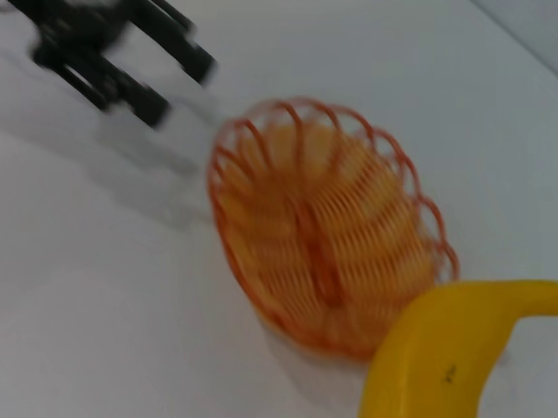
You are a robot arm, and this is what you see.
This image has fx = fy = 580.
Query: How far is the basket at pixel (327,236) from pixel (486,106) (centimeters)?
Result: 19.9
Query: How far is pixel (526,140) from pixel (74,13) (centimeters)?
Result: 32.7
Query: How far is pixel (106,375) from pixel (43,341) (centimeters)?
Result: 4.0
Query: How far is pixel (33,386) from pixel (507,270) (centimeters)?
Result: 27.6
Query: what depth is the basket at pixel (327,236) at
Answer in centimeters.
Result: 36.3
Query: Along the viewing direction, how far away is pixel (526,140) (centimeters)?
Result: 44.6
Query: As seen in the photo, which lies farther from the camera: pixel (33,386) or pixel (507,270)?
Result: pixel (507,270)
